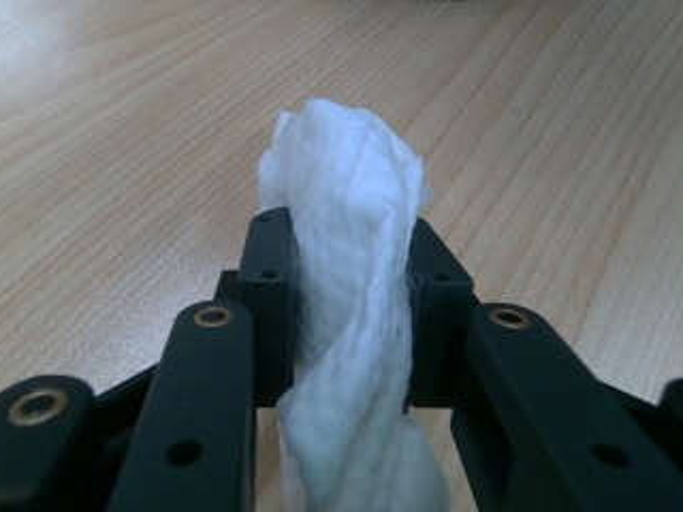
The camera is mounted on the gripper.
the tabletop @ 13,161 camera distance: 12.8cm.
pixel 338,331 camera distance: 8.9cm.
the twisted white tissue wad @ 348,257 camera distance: 9.0cm.
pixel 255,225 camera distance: 10.0cm.
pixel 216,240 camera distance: 12.9cm.
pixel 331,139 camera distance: 9.7cm.
